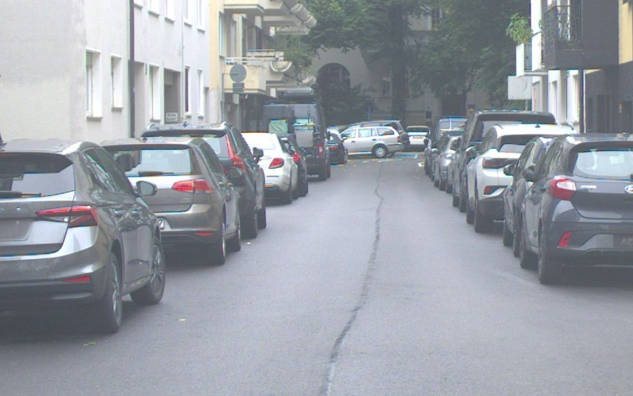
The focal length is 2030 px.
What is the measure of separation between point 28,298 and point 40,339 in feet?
2.08

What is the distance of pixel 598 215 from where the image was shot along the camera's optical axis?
1946 cm

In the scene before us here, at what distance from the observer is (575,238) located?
19.4 m

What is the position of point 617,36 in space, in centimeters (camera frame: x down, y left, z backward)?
(-374, -704, -4709)

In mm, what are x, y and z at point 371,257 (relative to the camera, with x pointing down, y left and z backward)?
(687, -636, -23701)

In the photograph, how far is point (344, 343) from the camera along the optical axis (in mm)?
14052

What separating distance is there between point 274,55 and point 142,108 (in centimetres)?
3105

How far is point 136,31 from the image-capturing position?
47.4 m

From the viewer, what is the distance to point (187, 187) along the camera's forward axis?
2238 centimetres

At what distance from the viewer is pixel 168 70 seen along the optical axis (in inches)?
2058

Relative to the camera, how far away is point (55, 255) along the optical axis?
577 inches

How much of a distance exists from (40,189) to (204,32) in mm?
45187

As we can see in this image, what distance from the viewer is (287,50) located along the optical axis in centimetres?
7880

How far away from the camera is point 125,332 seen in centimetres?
1511

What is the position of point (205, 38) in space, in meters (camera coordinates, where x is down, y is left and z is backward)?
(-4.66, 3.26, -59.74)
